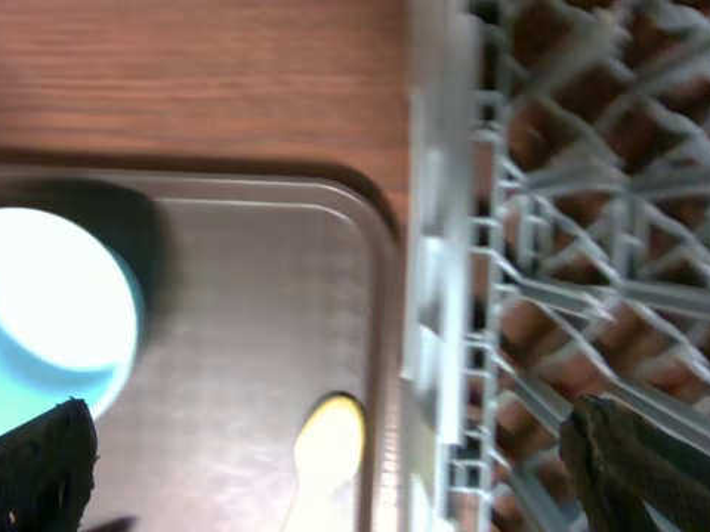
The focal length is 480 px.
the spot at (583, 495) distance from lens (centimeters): 8.8
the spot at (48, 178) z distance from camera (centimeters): 27.3
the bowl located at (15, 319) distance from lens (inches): 10.9
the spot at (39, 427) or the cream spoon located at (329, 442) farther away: cream spoon located at (329, 442)
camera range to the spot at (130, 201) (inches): 10.8
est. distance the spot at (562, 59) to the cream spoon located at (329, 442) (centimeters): 24.9
